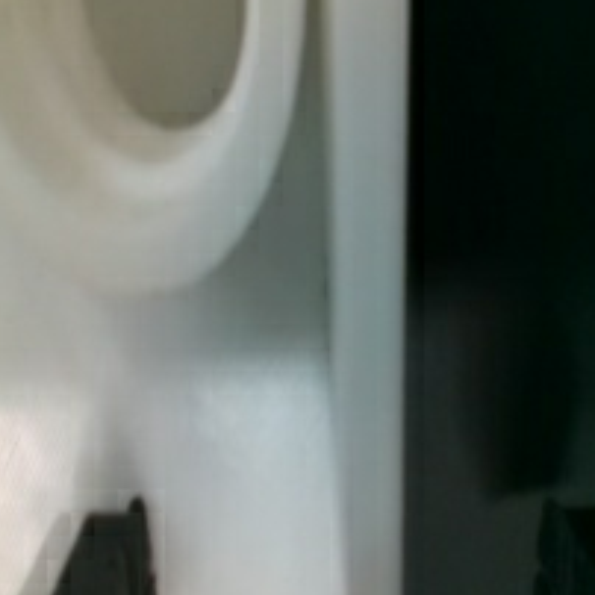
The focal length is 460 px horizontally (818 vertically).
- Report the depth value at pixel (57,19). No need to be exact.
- About 71 mm.
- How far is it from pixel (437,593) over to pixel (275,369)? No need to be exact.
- About 47 mm.
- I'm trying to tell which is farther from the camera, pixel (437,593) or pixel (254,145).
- Pixel (437,593).
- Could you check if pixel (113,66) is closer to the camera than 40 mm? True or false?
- False.
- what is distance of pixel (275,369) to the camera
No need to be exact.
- About 87 mm.
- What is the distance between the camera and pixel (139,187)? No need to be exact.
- About 71 mm.
